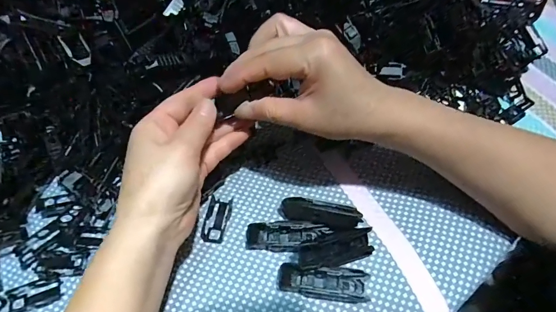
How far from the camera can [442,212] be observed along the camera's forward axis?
293 mm

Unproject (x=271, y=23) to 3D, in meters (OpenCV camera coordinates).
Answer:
(-0.005, -0.098, 0.257)

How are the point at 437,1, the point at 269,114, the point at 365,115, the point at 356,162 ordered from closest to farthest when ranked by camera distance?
the point at 365,115
the point at 269,114
the point at 356,162
the point at 437,1

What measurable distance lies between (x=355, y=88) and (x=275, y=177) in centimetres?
13.1

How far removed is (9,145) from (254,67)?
0.790ft

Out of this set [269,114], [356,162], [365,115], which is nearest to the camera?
[365,115]

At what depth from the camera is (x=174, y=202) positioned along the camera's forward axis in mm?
215

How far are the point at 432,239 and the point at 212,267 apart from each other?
0.180 metres

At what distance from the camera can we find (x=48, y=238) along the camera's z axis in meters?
0.300

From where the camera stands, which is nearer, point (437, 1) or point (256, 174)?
point (256, 174)

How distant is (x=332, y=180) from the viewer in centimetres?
31.7

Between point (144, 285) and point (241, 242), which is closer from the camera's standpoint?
point (144, 285)

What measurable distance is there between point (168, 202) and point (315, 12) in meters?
0.282

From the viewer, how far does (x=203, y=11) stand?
0.343 meters

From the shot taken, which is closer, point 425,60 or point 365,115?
point 365,115

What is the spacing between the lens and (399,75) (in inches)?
13.35

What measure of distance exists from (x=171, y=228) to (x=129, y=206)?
2.9 cm

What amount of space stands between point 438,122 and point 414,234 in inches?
3.82

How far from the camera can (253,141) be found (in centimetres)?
34.4

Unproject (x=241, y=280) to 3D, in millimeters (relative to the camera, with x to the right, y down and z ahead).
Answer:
(-28, 98, 273)

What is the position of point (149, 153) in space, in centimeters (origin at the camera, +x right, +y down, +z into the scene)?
(-8.1, -0.2, 21.8)

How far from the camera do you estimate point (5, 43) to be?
0.322 m

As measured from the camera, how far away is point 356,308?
25.8cm
